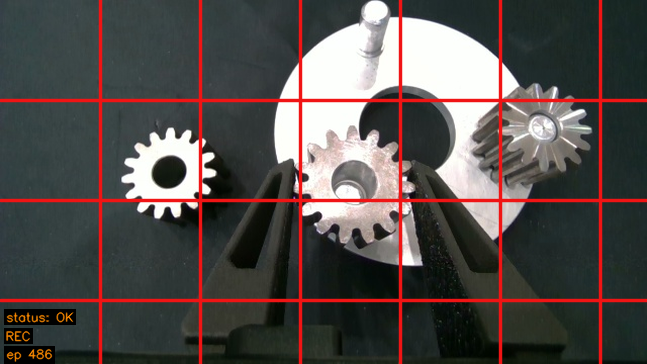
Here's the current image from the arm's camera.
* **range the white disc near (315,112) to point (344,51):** 0.039 m
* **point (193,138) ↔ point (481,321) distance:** 0.140 m
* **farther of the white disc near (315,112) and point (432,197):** The white disc near (315,112)
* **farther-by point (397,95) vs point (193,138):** 0.025 m
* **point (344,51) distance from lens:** 0.179 m
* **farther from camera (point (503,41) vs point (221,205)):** Point (503,41)
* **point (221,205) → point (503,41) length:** 0.188 m
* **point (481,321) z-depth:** 0.066 m
